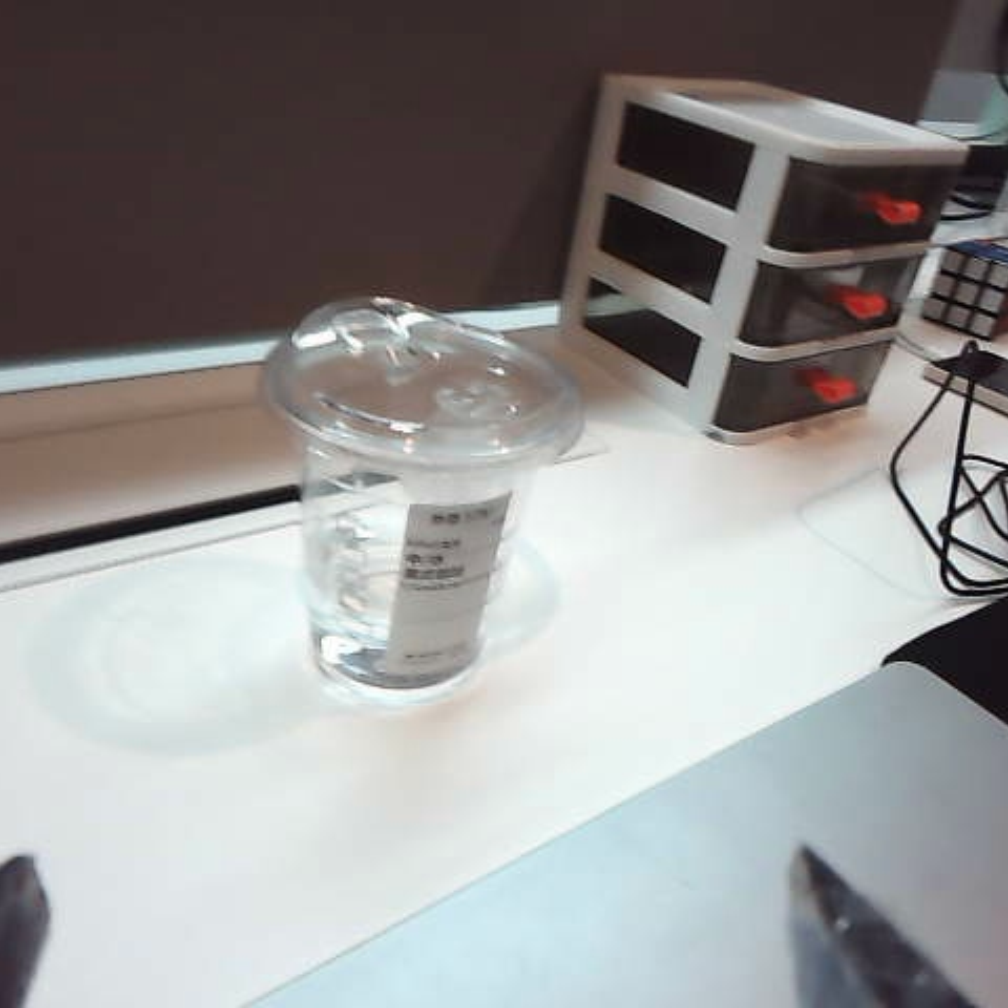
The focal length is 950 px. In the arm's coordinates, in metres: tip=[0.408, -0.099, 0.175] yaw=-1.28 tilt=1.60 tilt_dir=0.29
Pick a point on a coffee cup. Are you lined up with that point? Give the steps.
Coffee cup: at (418, 494)
Spot straight below the gripper: below the image
Gap right in the image: about -0.012 m
Gap up in the image: about 0.169 m
Image right, in the arm's axes = (cos(yaw), sin(yaw)) = (cos(-1.28), sin(-1.28)) = (0.287, -0.958)
Image up, in the arm's axes = (-sin(yaw), cos(yaw)) = (0.958, 0.287)
Move = gap right * image right + gap up * image up = -0.012 * (0.287, -0.958) + 0.169 * (0.958, 0.287) = (0.158, 0.060) m
New position = tip + move = (0.408, -0.099) + (0.158, 0.060) = (0.566, -0.039) m
Distance to move = sqrt(0.158^2 + 0.060^2) = 0.169 m
Lined up (within 0.02 m)? 0.169 >= 0.02, so no
